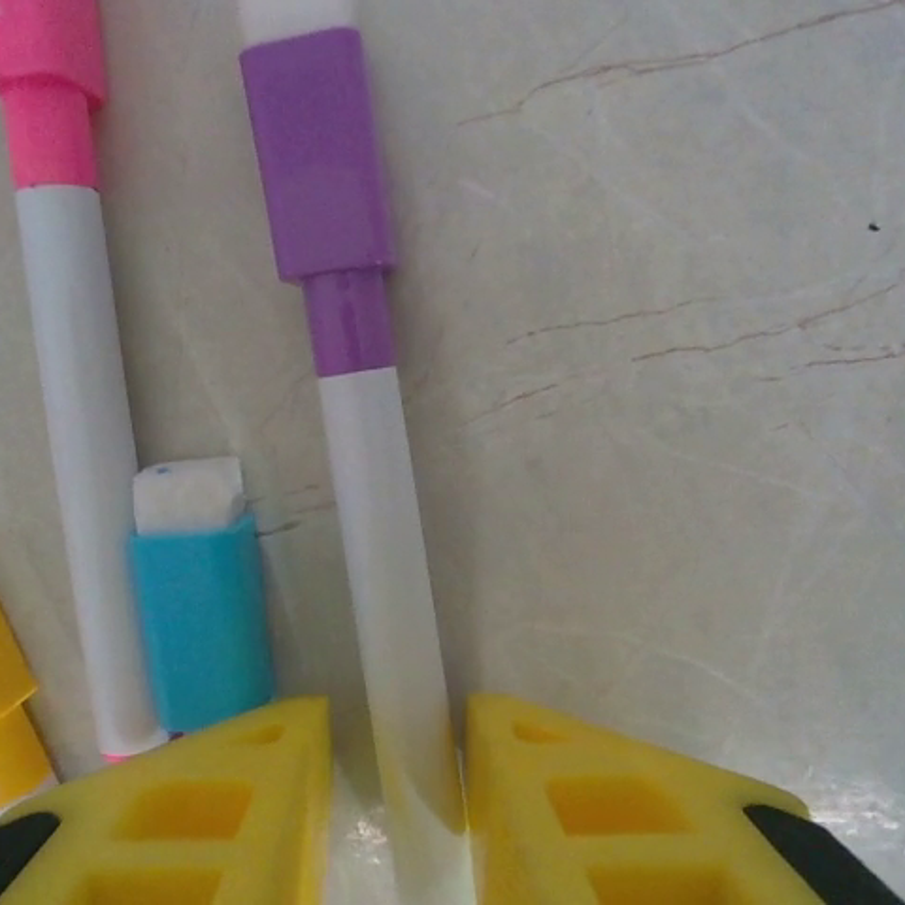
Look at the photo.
Which of the blue cap at (198, 583) or the pink cap at (34, 48) sits with a smaller gap to the image's lower border? The blue cap.
If you sort the pink cap at (34, 48) and the blue cap at (198, 583) by negative x ascending, which is at index 0, the blue cap at (198, 583) or the pink cap at (34, 48)? The blue cap.
If the photo were mistakenly rotated 180 degrees and then flipped left-to-right, which side of centre would the pink cap at (34, 48) be on, right or left? Left.
If the image is covered over from the top downward, is the purple cap at (308, 83) hidden before the blue cap at (198, 583)? Yes.
